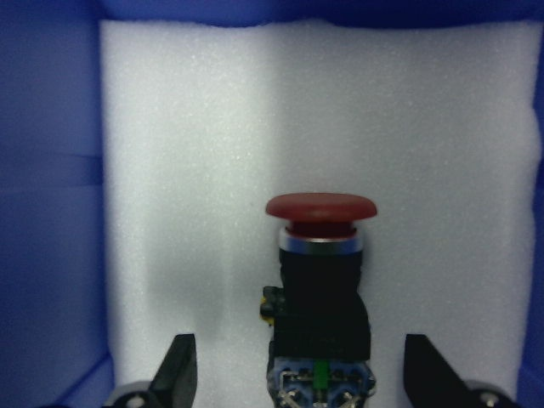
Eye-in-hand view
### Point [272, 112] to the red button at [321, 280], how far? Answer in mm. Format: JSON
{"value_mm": 69}

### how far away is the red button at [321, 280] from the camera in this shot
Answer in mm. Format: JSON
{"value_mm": 132}

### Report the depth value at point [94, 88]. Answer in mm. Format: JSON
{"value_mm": 155}

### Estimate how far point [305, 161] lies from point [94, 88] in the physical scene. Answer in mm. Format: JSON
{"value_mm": 88}

